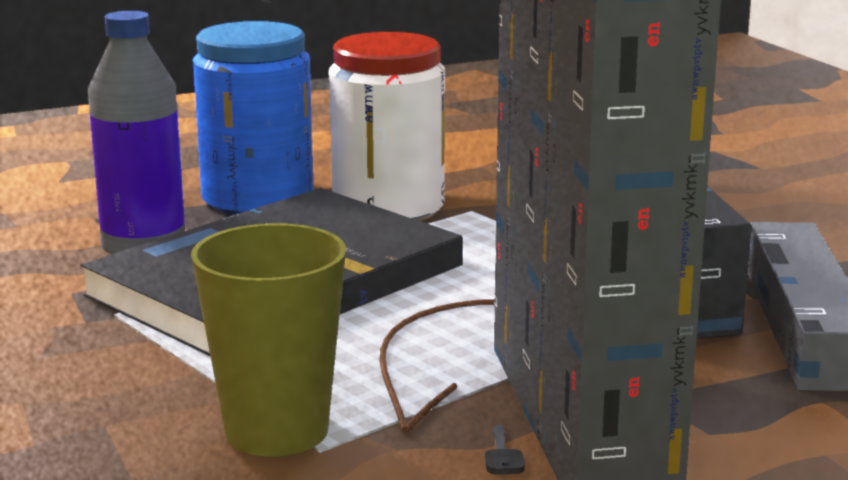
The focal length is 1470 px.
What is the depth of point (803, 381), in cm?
85.8
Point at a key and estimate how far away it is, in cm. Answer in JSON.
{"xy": [503, 456], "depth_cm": 78.2}
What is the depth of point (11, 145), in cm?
131.0
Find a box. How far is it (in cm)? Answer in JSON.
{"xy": [802, 301], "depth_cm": 88.8}
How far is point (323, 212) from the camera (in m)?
1.077
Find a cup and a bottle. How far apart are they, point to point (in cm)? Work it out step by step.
Cup: pixel (272, 331), depth ≈ 75.1 cm
Bottle: pixel (135, 139), depth ≈ 102.7 cm
Gap in the image plane ≈ 17.1 cm
Depth gap = 102.7 − 75.1 = 27.6 cm
Total distance = √(gap in the image plane² + depth gap²) = √(17.1² + 27.6²) = 32.5 cm
